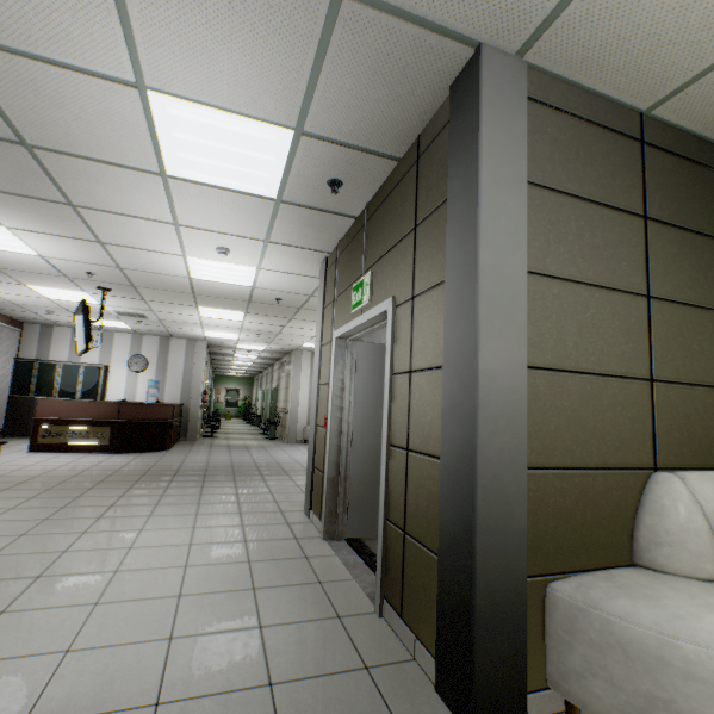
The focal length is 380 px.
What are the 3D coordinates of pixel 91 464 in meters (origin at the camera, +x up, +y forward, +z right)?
(-2.07, 7.24, -5.12)

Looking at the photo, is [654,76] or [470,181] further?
[654,76]

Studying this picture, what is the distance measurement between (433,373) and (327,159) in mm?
1963

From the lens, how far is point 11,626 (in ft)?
7.07

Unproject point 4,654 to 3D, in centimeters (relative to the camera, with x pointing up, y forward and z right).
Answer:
(-153, 192, -181)

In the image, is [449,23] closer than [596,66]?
Yes

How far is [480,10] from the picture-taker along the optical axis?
1868 mm

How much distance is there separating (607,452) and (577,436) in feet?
0.73

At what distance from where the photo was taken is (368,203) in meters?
3.62

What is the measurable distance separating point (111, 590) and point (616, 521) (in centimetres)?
324

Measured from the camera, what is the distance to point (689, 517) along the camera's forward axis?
1945 mm

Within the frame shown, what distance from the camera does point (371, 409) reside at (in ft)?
13.6

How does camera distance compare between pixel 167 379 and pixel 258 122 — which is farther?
pixel 167 379

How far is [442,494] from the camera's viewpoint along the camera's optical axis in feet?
6.45

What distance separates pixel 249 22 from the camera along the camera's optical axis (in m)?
1.97

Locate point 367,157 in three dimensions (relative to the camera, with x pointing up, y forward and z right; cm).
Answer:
(155, 299, 8)

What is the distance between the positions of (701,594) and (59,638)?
320 cm

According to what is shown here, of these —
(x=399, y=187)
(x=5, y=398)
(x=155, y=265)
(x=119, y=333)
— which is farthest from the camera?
(x=119, y=333)

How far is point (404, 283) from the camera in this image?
8.89ft

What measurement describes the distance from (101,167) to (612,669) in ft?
15.3

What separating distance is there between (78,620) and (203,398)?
37.9 feet

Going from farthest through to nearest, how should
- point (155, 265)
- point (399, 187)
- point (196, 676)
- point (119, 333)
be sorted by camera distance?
point (119, 333) → point (155, 265) → point (399, 187) → point (196, 676)

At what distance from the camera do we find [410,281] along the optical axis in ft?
8.60
